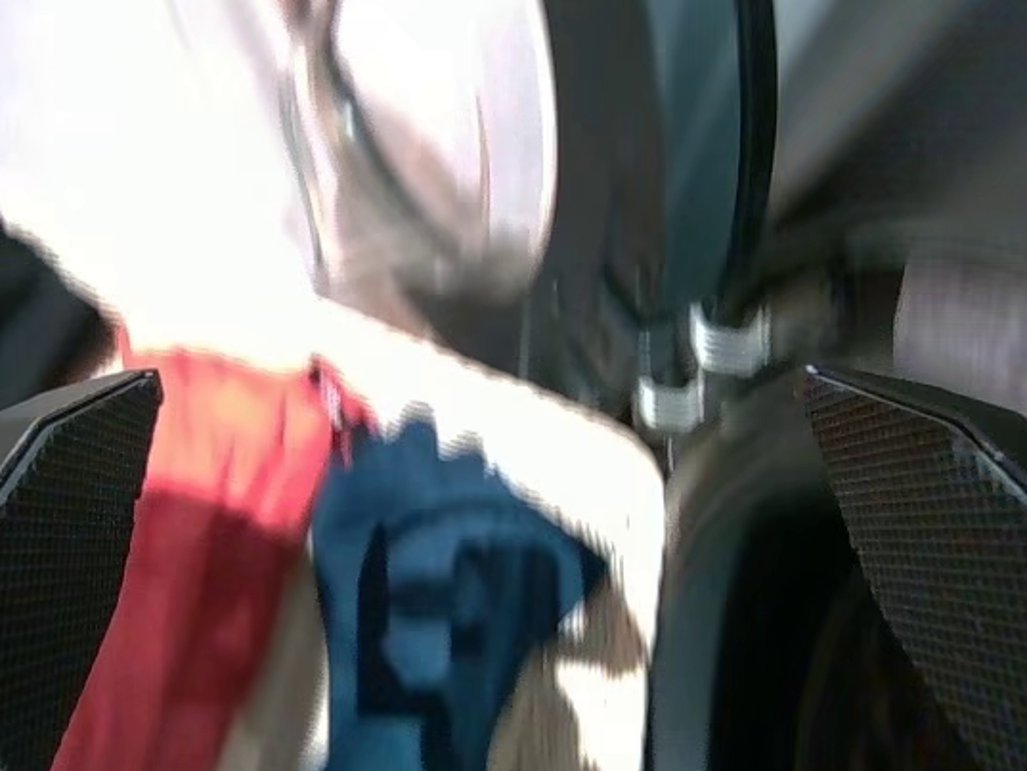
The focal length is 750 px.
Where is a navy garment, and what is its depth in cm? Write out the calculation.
Position in the image: (440, 595)
Opposite edges: (320, 599), (586, 599)
Size in the image = 586 - 320 = 266 px
Real size ~ 12.3 cm
Depth = focal length * real size / size in the image = 750 * 12.3 / 266 = 34.7 cm
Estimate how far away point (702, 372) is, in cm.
28.3
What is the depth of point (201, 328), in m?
0.36
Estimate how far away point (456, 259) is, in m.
0.34
